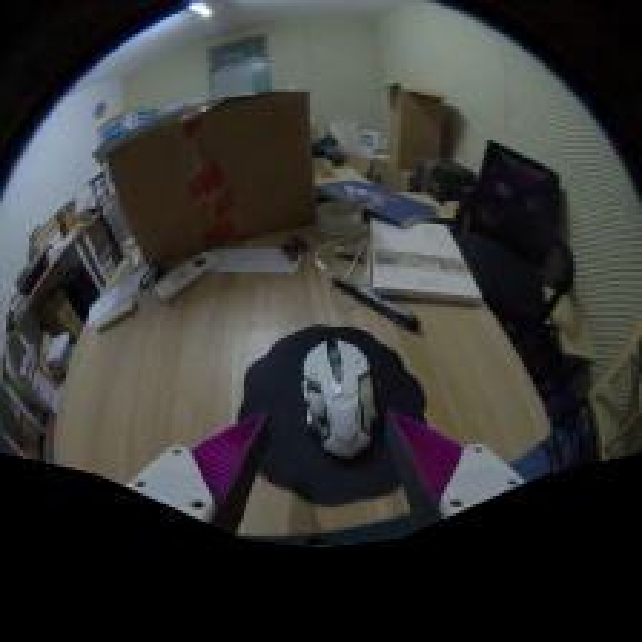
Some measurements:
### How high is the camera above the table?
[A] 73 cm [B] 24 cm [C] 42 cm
B

